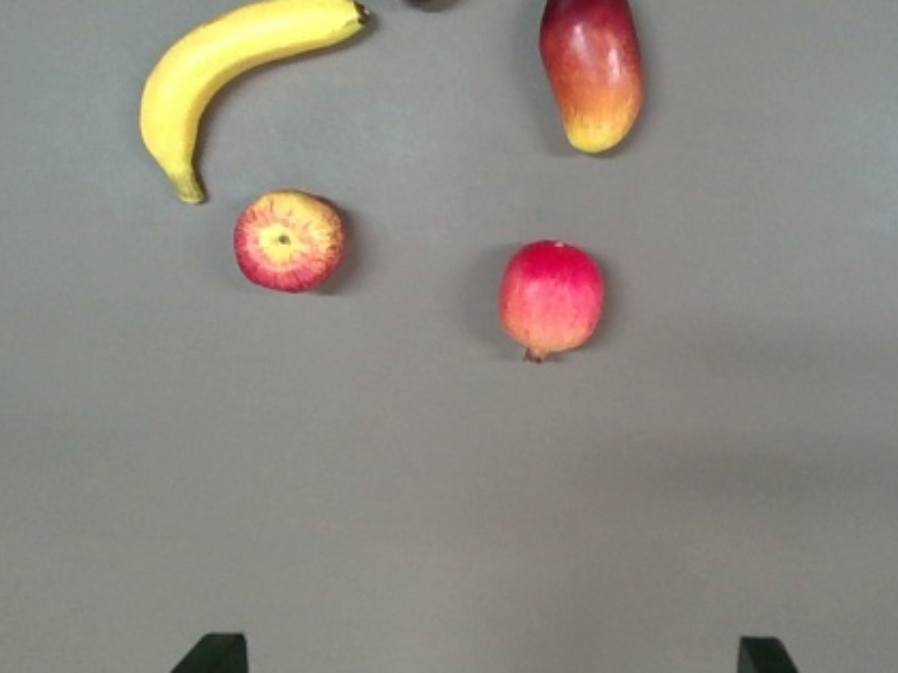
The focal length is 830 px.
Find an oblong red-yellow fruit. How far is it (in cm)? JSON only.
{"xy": [588, 35], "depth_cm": 54.5}
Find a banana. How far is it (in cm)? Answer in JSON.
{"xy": [292, 24], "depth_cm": 56.5}
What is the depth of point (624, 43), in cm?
55.2
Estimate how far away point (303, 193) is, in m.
0.57
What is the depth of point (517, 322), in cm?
58.0
